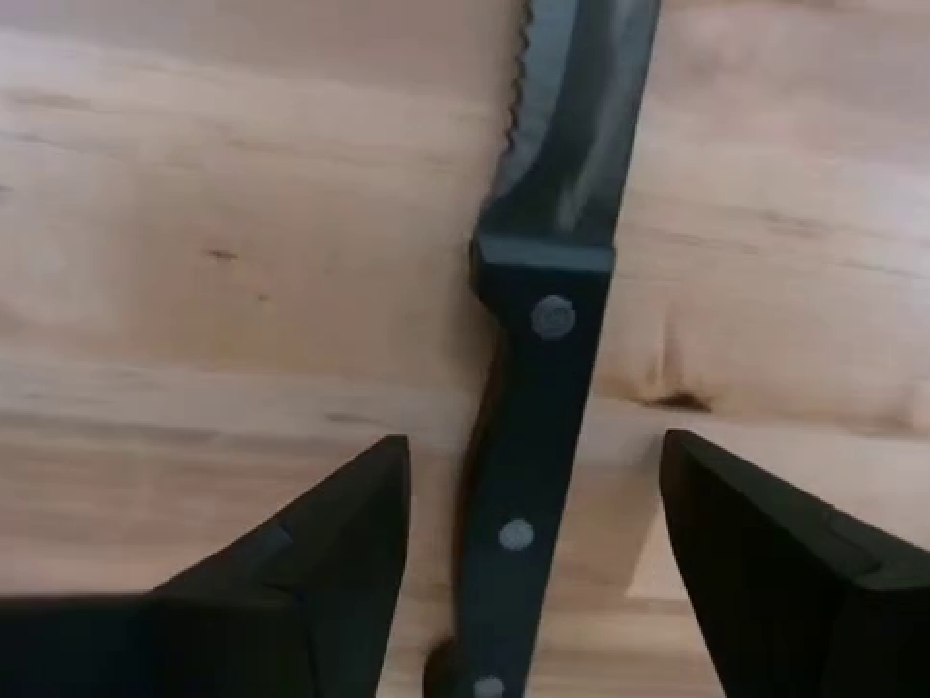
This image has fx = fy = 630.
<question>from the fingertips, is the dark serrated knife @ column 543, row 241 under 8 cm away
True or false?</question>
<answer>true</answer>
